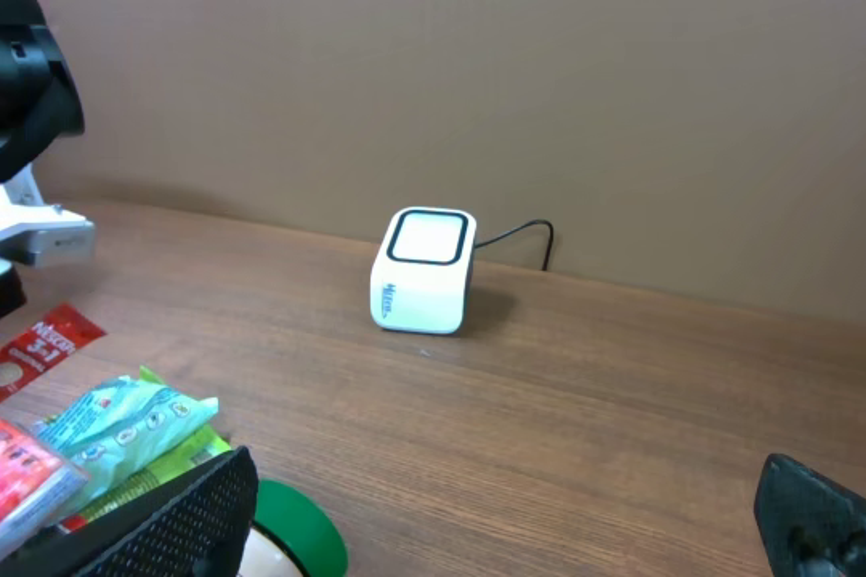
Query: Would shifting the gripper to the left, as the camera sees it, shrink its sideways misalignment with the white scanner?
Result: yes
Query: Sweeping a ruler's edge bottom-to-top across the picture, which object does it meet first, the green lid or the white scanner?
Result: the green lid
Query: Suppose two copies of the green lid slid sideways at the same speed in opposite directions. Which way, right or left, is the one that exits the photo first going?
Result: left
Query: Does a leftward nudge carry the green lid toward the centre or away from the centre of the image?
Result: away from the centre
